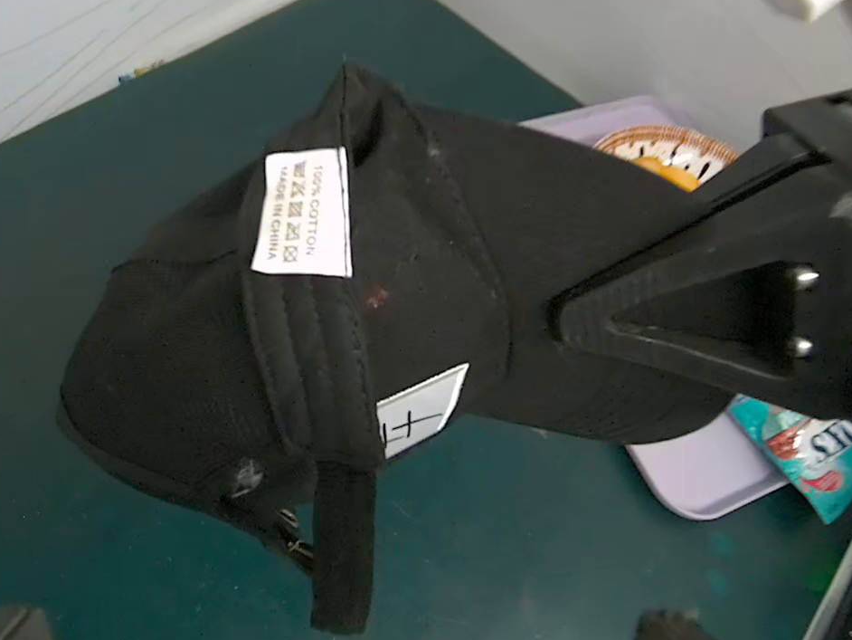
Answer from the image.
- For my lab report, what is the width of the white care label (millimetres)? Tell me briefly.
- Roughly 21 mm.
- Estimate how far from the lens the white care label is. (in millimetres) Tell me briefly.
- Maybe 144 mm.
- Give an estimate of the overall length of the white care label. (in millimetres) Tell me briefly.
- Estimated 30 mm.
